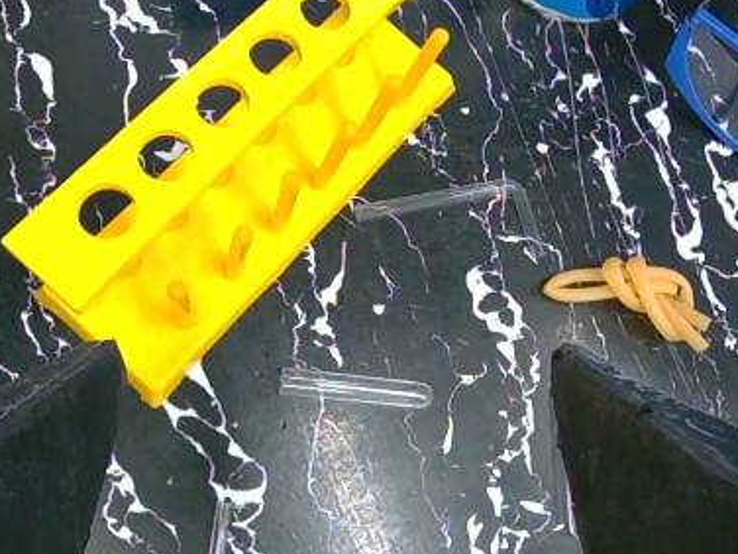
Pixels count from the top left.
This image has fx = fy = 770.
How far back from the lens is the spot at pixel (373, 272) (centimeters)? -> 39.8 cm
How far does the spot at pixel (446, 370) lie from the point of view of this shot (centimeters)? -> 39.5 cm
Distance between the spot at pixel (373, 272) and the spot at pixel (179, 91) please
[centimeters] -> 14.3 cm
